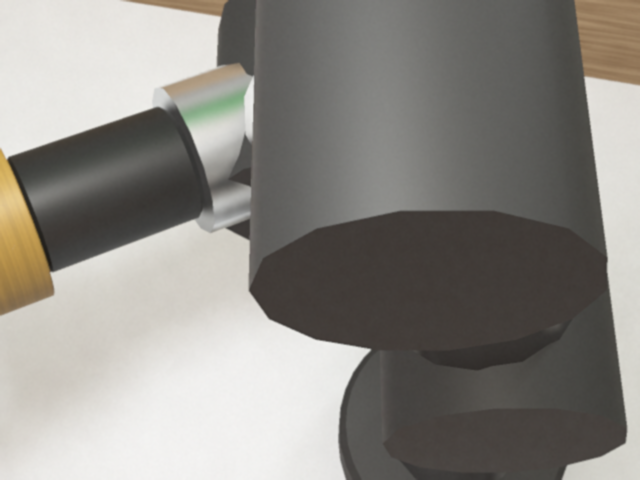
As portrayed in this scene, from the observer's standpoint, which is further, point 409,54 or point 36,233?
point 36,233

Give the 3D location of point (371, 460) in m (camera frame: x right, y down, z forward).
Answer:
(0.028, 0.119, 0.593)

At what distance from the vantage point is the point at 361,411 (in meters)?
0.605

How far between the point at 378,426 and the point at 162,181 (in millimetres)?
194

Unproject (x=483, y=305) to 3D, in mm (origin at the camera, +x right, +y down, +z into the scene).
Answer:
(46, 18, 309)

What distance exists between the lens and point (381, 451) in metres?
0.595

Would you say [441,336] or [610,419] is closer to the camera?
[441,336]

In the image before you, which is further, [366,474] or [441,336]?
[366,474]

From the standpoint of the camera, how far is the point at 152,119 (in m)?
0.509

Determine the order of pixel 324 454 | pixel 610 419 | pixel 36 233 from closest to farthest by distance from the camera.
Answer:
1. pixel 610 419
2. pixel 36 233
3. pixel 324 454

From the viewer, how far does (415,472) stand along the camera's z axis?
57.9cm

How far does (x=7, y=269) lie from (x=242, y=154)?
0.376ft

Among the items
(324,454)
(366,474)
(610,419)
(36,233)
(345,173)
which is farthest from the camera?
(324,454)

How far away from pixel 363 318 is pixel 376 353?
305 mm

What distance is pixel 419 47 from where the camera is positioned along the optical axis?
0.905 ft

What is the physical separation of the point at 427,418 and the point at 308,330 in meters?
0.102

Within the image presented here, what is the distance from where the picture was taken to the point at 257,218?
0.295 m

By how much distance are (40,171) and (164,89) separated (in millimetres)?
70

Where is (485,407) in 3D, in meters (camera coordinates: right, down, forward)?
(0.060, 0.061, 0.398)

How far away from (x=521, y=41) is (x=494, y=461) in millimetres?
233

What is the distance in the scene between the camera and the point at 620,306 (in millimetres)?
669

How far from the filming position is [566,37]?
0.988ft

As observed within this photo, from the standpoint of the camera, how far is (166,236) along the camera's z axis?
0.690 m
